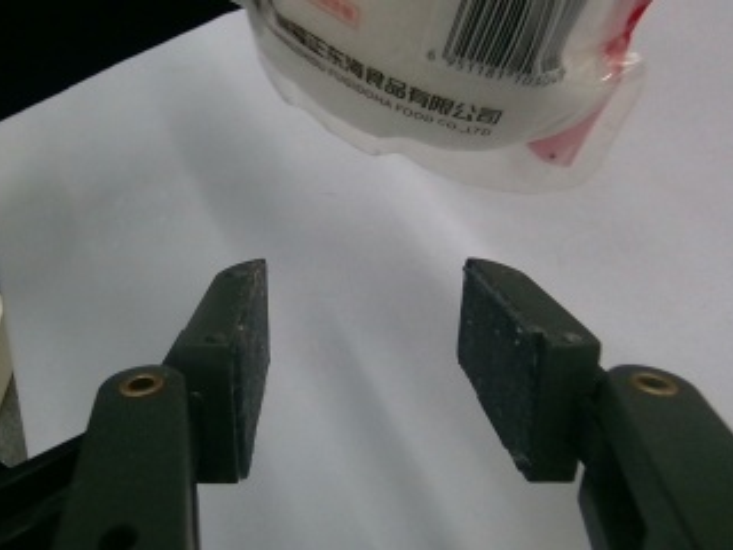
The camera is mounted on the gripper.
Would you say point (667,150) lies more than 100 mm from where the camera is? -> yes
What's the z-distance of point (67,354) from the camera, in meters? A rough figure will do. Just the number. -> 0.21
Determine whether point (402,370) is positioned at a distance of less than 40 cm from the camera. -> yes
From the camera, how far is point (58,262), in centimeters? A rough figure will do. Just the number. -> 23
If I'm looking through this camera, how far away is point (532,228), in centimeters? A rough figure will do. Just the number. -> 21
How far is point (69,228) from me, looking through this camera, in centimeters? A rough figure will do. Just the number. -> 24
